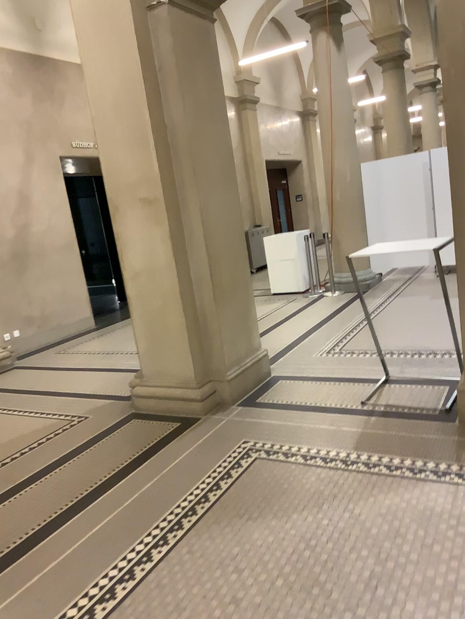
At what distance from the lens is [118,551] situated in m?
2.50

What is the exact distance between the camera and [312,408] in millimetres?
3881

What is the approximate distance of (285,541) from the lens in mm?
2387

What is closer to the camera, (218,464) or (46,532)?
(46,532)

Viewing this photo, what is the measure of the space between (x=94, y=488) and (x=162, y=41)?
10.1ft

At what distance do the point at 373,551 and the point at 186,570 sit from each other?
818 mm

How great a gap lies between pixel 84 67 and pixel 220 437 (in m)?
2.94

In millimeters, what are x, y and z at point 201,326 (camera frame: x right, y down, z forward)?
(-240, 187, 4086)

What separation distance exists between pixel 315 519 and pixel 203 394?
5.76 feet

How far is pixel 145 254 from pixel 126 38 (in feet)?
4.97

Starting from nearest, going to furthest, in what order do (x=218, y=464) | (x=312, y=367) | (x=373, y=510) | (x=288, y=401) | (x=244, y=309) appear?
1. (x=373, y=510)
2. (x=218, y=464)
3. (x=288, y=401)
4. (x=244, y=309)
5. (x=312, y=367)

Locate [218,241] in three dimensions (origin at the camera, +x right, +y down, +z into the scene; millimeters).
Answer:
(-107, -488, 4145)

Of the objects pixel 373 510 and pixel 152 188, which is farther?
pixel 152 188

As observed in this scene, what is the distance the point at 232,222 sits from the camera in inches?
169

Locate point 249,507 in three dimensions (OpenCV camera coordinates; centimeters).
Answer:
(9, 107, 270)

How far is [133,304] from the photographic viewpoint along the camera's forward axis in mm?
4109

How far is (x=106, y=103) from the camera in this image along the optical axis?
3.87 m

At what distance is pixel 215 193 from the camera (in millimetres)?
4074

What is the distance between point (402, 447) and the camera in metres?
3.13

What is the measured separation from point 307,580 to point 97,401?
9.76 ft

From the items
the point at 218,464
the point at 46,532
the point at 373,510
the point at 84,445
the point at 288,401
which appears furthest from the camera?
the point at 288,401

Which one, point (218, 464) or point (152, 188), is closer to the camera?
point (218, 464)

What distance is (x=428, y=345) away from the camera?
4.88 meters
